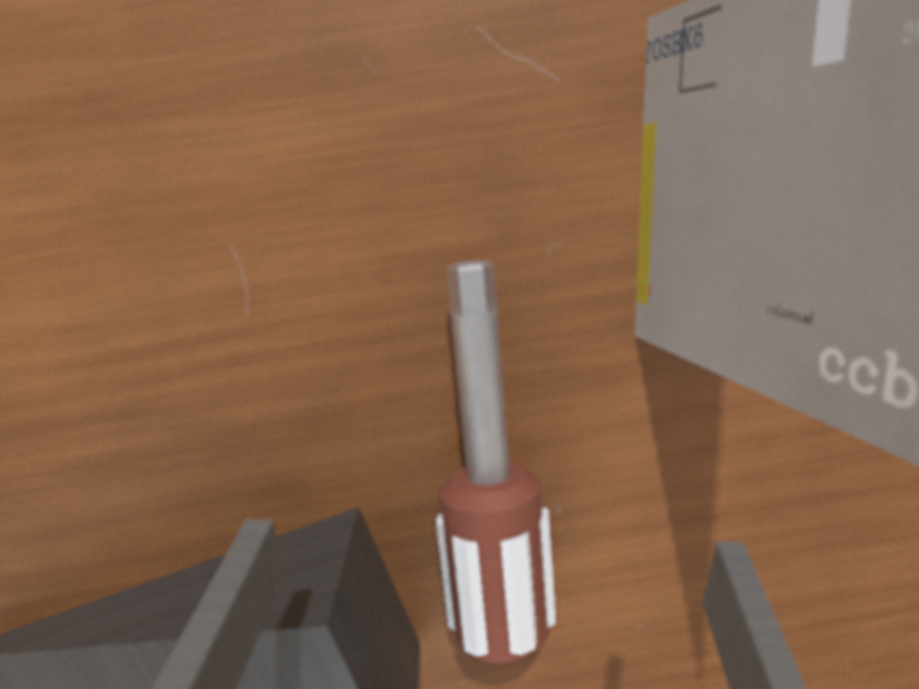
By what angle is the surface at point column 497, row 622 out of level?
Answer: roughly 6°
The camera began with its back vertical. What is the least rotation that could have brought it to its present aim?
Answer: roughly 76°
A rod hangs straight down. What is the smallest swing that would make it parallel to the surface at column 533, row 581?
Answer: roughly 38°
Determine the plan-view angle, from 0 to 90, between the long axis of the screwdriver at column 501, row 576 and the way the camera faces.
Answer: roughly 2°
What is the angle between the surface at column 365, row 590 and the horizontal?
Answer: roughly 90°
